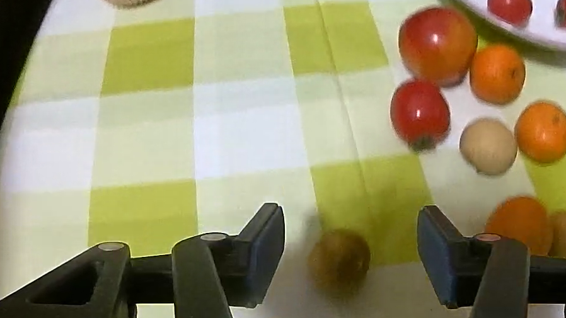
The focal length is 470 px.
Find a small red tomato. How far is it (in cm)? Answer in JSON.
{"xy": [419, 112], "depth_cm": 22.7}
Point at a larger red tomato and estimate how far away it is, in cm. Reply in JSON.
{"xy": [437, 41], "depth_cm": 24.3}
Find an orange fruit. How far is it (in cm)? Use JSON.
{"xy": [545, 135], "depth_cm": 22.9}
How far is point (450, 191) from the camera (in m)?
0.229
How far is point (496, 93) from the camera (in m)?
0.250
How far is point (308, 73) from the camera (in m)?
0.264
